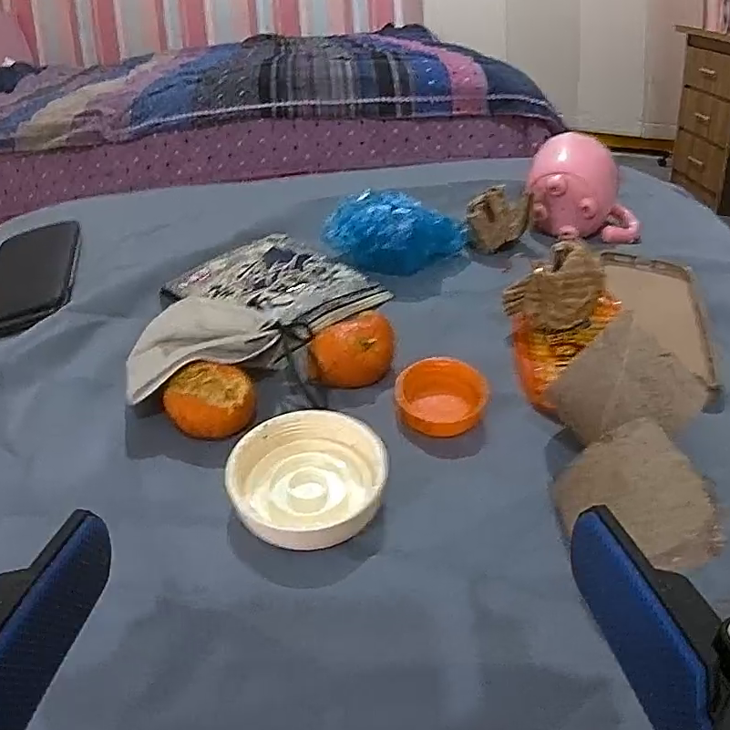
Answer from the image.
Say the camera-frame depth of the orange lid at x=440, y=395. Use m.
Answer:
0.261 m.
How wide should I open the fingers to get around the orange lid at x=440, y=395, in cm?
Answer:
4.4 cm.
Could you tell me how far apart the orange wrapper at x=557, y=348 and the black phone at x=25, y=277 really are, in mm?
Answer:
371 mm.
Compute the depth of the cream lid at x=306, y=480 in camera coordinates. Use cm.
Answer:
22.1 cm.
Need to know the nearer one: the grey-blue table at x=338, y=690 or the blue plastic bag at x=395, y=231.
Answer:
The grey-blue table.
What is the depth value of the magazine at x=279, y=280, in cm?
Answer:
33.9 cm.
